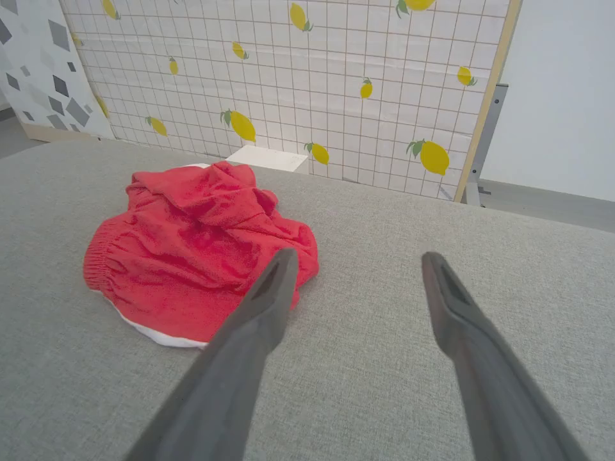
Question: Tell me the distance from the camera to the garment @ (194, 262).
Answer: 25.0 cm

Question: is the spot at (187, 327) closer than 30 cm to the camera
Return a boolean.
Answer: True

Question: Guess how far the lemon-patterned grid screen @ (297, 77) is from the lens.
Answer: 84.2 cm

Question: Say the depth of the spot at (73, 98).
Answer: 121.7 cm

